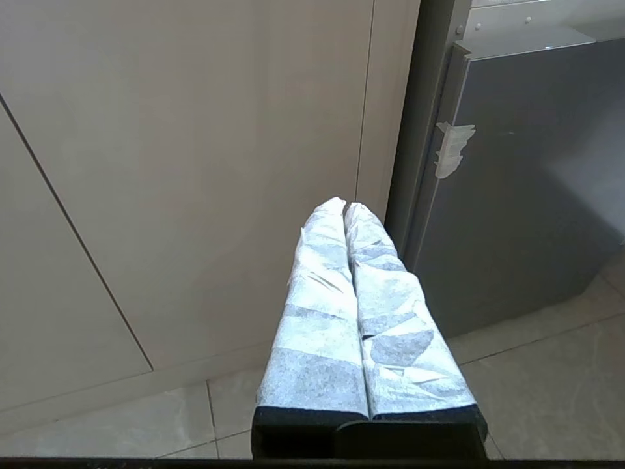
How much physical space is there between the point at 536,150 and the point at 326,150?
341mm

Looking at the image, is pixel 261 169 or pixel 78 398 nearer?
pixel 261 169

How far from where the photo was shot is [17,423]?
36.14 inches

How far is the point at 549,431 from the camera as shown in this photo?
0.99m

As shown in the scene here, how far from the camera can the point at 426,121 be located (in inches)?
26.15

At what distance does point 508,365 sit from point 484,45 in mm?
842

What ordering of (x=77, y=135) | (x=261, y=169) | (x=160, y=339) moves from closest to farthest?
(x=77, y=135)
(x=261, y=169)
(x=160, y=339)

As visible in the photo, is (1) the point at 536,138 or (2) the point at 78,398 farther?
(2) the point at 78,398

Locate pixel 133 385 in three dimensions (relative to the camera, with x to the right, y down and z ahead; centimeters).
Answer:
(-40.7, 34.1, 95.2)

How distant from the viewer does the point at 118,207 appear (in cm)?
60.0

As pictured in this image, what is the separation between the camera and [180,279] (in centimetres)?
74.8

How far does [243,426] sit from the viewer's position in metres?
0.97

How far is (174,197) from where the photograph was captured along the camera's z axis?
622 mm

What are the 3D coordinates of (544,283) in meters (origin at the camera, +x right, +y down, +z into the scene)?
(0.588, 0.125, 1.088)

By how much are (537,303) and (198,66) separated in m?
1.08

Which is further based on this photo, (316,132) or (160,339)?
(160,339)

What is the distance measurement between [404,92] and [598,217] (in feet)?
1.92

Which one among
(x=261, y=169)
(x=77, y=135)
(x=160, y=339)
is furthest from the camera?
(x=160, y=339)

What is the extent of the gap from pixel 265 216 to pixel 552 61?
1.539ft

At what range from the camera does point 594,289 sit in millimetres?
1272

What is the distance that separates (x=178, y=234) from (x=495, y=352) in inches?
35.11

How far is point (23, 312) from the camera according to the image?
677 mm

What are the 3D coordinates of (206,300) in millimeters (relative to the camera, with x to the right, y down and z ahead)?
(-206, 127, 817)
